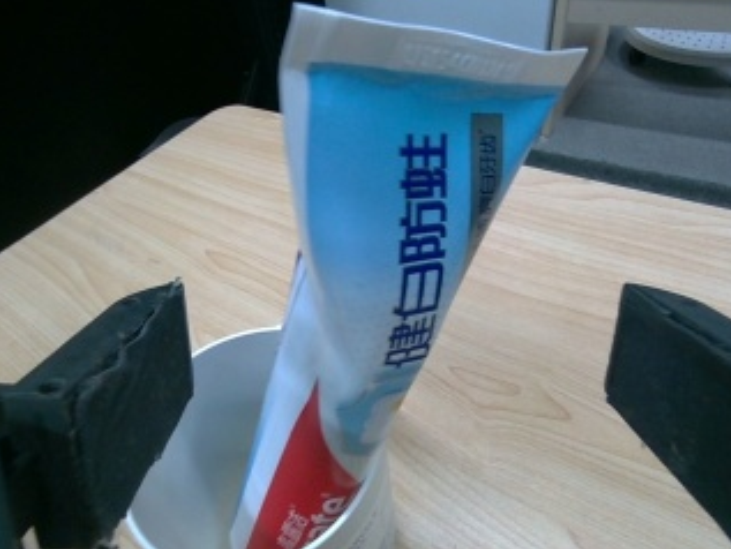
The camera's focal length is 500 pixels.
What distance separates the toothpaste tube near [393, 250] from the camera, in millimetres? No need to be exact. Leave out the unit.
83
Depth difference? pixel [556, 462] vs. pixel [686, 414]. (in millimetres) No need to be exact. Leave out the unit.
144
the depth at pixel [98, 141], in millimetres? No need to be exact. Leave out the unit.
1385
Depth comparison between pixel [379, 469] and pixel [176, 266]: which is farther?
pixel [176, 266]
How far is pixel [462, 206] from where the picture was taken, in millimetres? No need to be exact. Leave out the unit.
86
Tell me the distance from the camera to pixel [358, 217]. (in millimetres) No need to be exact. Leave out the unit.
80
